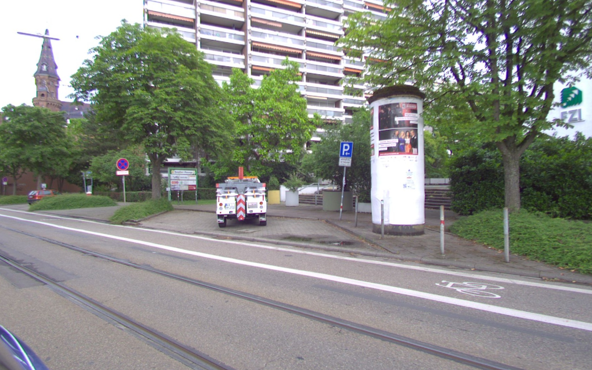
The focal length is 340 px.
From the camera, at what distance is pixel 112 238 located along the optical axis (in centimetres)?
1056

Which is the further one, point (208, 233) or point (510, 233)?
point (208, 233)

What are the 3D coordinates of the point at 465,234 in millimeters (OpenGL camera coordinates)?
(4560, -1282, -9212)

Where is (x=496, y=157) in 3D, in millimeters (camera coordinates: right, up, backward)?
(7655, 1022, -13108)

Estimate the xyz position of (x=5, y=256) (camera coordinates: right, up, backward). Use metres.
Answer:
(-6.65, -1.58, -7.73)

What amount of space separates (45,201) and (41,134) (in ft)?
43.4

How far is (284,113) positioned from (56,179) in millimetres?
49036

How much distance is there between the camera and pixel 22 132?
34323 millimetres

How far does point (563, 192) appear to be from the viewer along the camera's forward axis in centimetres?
1141

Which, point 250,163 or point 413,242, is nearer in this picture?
point 413,242

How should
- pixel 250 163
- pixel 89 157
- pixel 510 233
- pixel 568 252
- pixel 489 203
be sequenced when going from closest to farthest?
pixel 568 252 → pixel 510 233 → pixel 489 203 → pixel 250 163 → pixel 89 157

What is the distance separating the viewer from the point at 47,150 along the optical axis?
34.7 metres

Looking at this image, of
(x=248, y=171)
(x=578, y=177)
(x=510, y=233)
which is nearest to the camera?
(x=510, y=233)

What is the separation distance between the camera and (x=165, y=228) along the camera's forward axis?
43.5ft

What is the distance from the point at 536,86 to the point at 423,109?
8.78ft

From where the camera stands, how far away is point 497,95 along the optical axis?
26.9ft

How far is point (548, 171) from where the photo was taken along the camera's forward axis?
12249 mm

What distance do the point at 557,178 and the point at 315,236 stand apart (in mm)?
8616

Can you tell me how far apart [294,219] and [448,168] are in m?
6.86

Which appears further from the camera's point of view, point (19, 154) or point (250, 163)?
point (19, 154)

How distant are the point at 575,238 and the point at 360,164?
9209mm

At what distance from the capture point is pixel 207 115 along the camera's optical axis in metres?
19.2

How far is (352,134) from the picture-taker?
15.3 metres
